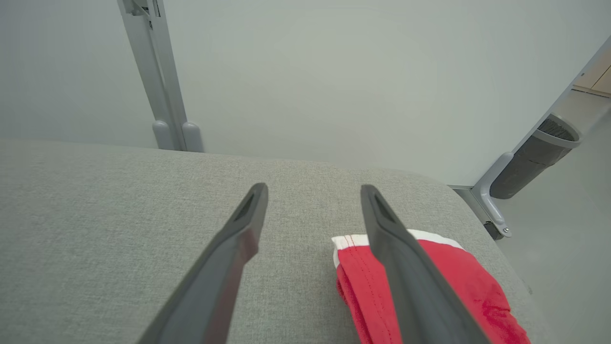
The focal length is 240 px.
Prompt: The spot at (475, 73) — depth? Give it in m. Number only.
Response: 0.541

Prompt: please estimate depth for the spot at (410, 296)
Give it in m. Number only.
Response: 0.063

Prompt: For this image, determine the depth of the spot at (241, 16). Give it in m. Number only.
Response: 0.439

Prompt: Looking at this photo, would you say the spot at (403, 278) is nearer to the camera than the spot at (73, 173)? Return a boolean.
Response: True

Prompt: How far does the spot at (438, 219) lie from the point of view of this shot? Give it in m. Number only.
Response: 0.322

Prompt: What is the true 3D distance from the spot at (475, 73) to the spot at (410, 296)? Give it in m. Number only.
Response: 0.663

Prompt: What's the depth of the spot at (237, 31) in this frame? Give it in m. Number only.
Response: 0.455

